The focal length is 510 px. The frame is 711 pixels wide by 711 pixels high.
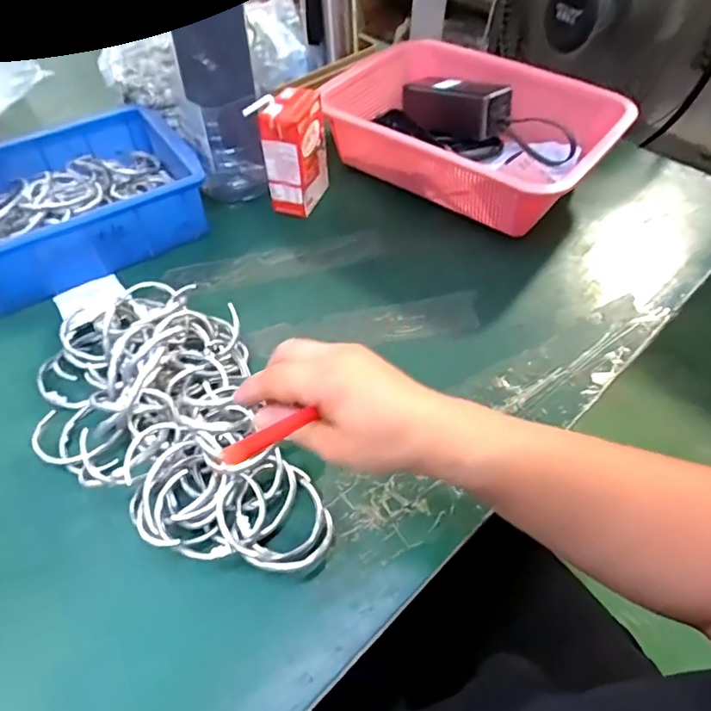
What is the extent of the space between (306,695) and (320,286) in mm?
324

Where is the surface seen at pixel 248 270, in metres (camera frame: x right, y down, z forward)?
(-0.105, -0.083, 0.506)

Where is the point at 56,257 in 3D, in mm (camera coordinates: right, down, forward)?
(-271, -88, 466)

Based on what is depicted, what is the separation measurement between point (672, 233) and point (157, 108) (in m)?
0.566

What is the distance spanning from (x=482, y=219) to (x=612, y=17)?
391mm

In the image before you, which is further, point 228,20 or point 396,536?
point 228,20

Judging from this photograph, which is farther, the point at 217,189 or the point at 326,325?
the point at 217,189

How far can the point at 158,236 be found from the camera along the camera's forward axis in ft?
1.675

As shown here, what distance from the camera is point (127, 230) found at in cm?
48.2

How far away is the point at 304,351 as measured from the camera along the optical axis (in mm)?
297

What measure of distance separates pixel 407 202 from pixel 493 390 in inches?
9.64

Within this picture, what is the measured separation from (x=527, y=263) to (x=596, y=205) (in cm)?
14.0

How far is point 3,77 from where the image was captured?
688 millimetres

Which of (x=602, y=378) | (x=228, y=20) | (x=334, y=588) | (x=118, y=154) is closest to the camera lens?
(x=334, y=588)

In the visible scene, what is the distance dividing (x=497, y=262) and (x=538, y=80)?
0.221 metres

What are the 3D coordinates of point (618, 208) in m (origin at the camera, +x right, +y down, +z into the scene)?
(0.290, -0.162, 0.568)

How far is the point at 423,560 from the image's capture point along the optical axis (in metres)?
0.334

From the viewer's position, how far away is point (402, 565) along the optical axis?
1.091 feet

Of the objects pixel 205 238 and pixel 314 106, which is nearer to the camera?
pixel 314 106

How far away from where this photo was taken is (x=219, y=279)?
19.76 inches

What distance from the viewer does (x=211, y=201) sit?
1.865ft

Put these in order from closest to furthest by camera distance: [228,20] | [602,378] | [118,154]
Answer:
[602,378] → [228,20] → [118,154]

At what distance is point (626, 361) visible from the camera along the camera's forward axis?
0.430 m
